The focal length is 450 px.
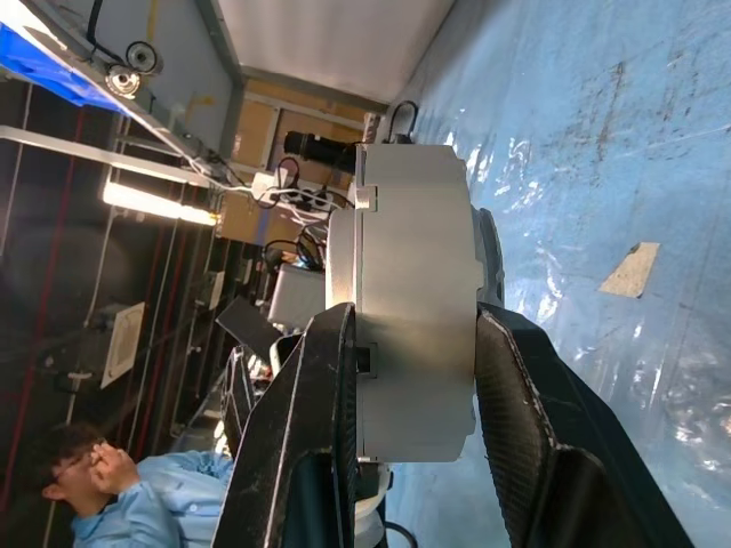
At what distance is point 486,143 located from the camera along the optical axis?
0.471m

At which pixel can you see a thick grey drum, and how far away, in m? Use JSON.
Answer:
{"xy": [418, 319], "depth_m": 0.092}

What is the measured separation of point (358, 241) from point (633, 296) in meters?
0.151

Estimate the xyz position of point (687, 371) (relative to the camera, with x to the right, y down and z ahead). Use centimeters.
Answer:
(11.6, 3.5, 15.9)

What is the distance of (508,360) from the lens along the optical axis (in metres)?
0.075

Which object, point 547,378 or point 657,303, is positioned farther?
point 657,303

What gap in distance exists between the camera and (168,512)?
105.2 cm

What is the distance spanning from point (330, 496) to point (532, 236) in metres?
0.255

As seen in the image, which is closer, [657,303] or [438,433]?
[438,433]

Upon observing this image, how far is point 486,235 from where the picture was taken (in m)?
0.119

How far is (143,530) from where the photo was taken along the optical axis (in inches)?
39.04

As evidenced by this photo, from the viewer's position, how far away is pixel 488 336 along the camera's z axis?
86mm

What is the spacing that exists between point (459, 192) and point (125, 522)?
3.938 ft

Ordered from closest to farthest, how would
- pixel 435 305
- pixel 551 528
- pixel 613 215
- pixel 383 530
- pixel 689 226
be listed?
pixel 551 528 → pixel 435 305 → pixel 689 226 → pixel 613 215 → pixel 383 530

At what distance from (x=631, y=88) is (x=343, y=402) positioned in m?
0.236

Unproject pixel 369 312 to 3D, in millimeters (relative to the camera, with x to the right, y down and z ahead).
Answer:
(2, 8, 92)

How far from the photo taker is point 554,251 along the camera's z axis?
25.7 centimetres

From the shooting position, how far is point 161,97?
75.4 centimetres
